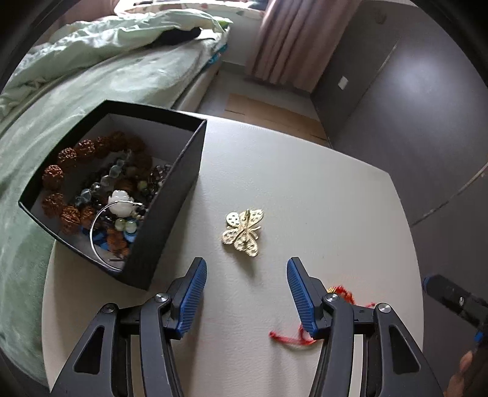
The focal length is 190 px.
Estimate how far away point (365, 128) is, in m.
0.735
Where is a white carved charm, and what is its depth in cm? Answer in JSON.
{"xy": [120, 202], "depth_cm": 10.0}
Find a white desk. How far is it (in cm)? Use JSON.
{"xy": [305, 189], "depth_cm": 19.3}
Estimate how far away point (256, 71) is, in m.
1.166
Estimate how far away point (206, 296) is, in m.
0.120
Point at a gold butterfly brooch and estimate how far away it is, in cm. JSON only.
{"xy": [243, 231], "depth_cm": 14.9}
